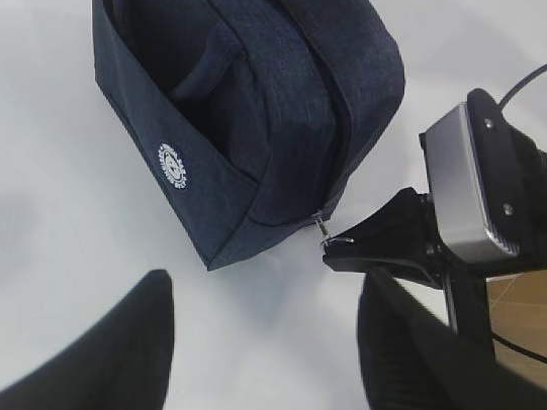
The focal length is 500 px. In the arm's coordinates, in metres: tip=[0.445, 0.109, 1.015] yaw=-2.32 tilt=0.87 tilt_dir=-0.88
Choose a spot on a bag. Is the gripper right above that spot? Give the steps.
Bag: at (244, 143)
Spot straight below the gripper: (203, 395)
Gap right in the picture ≈ 0.004 m
Gap up in the picture ≈ 0.104 m
Picture right, in the arm's axes = (cos(yaw), sin(yaw)) = (cos(-2.32), sin(-2.32)) = (-0.681, -0.732)
Picture up, in the arm's axes = (-sin(yaw), cos(yaw)) = (0.732, -0.681)
Move = gap right * picture right + gap up * picture up = 0.004 * (-0.681, -0.732) + 0.104 * (0.732, -0.681) = (0.073, -0.074) m
Goal = tip + move = (0.445, 0.109) + (0.073, -0.074) = (0.518, 0.035) m
Distance to move = sqrt(0.073^2 + (-0.074)^2) = 0.104 m
Lined up (within 0.02 m)? 0.104 >= 0.02, so no
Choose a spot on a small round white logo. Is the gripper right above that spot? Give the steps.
Small round white logo: at (172, 165)
Spot straight below the gripper: (203, 395)
Gap right in the picture ≈ -0.034 m
Gap up in the picture ≈ 0.131 m
Picture right, in the arm's axes = (cos(yaw), sin(yaw)) = (cos(-2.32), sin(-2.32)) = (-0.681, -0.732)
Picture up, in the arm's axes = (-sin(yaw), cos(yaw)) = (0.732, -0.681)
Move = gap right * picture right + gap up * picture up = -0.034 * (-0.681, -0.732) + 0.131 * (0.732, -0.681) = (0.119, -0.064) m
Goal = tip + move = (0.445, 0.109) + (0.119, -0.064) = (0.564, 0.045) m
Distance to move = sqrt(0.119^2 + (-0.064)^2) = 0.135 m
Lined up (within 0.02 m)? 0.135 >= 0.02, so no
